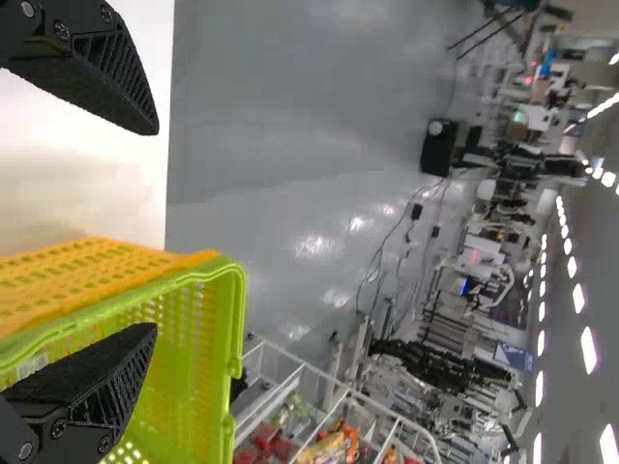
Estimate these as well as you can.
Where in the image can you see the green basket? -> (208, 339)
